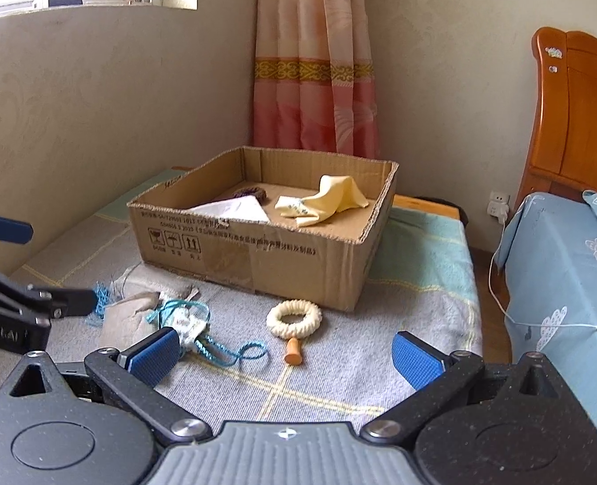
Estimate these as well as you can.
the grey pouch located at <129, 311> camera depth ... 25.9 cm.
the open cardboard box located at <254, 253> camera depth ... 29.4 cm.
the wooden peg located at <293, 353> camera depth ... 24.7 cm.
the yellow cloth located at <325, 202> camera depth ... 41.5 cm.
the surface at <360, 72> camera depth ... 91.8 cm.
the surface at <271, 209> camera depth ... 45.0 cm.
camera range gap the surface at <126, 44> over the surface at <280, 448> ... 41.3 cm.
